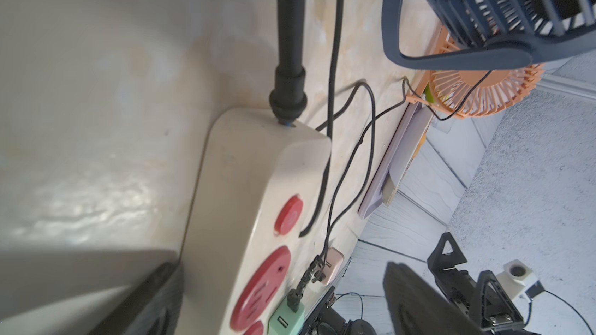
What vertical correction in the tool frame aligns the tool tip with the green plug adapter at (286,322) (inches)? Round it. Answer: down: 7
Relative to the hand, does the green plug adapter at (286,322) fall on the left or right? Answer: right
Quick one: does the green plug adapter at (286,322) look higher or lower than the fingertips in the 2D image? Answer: Lower
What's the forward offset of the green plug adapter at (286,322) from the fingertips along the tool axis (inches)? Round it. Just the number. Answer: 3
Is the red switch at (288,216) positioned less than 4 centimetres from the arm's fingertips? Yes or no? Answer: Yes
